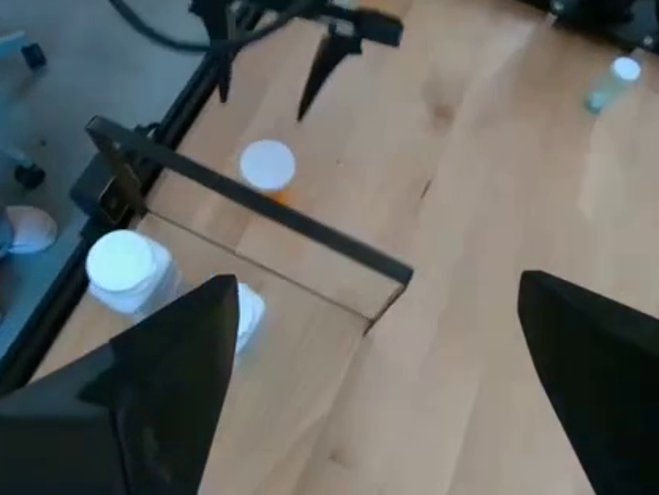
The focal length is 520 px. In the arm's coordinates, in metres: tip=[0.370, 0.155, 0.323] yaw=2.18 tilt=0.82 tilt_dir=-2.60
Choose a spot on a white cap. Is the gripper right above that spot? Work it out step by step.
White cap: at (267, 157)
Going straight down, the gripper lands at: (316, 412)
Offset right in the image ≈ -0.046 m
Offset up in the image ≈ 0.193 m
Image right, in the arm's axes = (cos(yaw), sin(yaw)) = (cos(2.18), sin(2.18)) = (-0.572, 0.820)
Image up, in the arm's axes = (-sin(yaw), cos(yaw)) = (-0.820, -0.572)
Move = offset right × image right + offset up × image up = -0.046 × (-0.572, 0.820) + 0.193 × (-0.820, -0.572) = (-0.132, -0.148) m
New position = tip + move = (0.370, 0.155) + (-0.132, -0.148) = (0.238, 0.007) m
Distance to move = √((-0.132)² + (-0.148)²) = 0.198 m
Lined up (within 0.02 m)? 0.198 ≥ 0.02, so no
